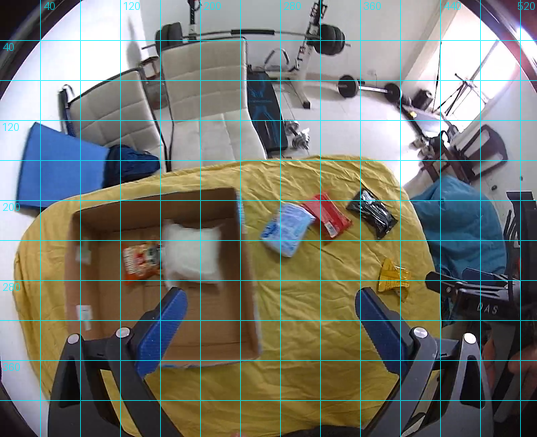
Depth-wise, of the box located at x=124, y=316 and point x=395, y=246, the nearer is the box located at x=124, y=316.
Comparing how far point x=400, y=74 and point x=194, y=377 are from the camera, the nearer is point x=194, y=377.
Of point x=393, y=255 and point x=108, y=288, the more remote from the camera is point x=393, y=255.
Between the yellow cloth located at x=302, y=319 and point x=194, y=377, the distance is 24 cm.
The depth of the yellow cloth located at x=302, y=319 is 35 cm.
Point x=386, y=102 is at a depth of 189 cm.
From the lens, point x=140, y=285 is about 32 cm away.
